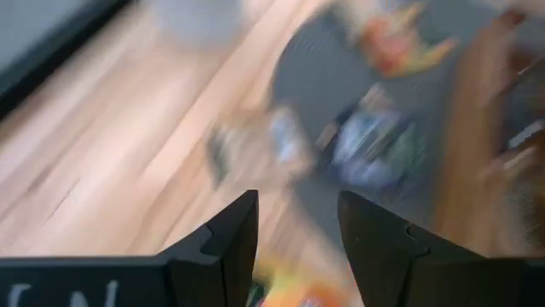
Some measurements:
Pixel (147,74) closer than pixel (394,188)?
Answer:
no
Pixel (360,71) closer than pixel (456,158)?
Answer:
no
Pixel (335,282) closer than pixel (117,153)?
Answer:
yes
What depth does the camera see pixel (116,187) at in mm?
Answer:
about 214 mm
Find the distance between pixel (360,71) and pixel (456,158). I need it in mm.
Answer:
about 118 mm
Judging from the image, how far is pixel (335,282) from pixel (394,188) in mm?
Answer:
about 83 mm
